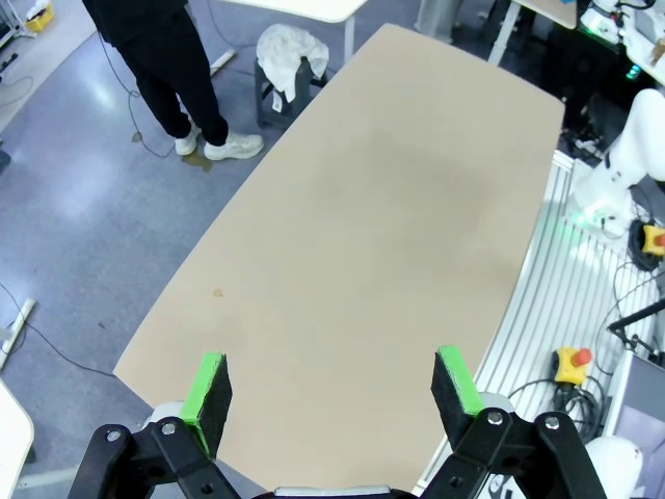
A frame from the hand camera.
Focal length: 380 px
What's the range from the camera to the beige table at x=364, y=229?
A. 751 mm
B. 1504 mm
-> A. 751 mm
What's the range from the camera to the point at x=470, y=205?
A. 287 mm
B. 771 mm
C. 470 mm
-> B. 771 mm
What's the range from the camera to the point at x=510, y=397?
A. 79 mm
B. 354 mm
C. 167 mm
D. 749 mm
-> D. 749 mm
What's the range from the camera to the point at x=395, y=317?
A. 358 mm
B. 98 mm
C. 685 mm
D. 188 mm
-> C. 685 mm
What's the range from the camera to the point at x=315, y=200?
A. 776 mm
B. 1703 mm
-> A. 776 mm
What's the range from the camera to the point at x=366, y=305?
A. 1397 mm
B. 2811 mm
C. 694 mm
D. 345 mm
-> C. 694 mm
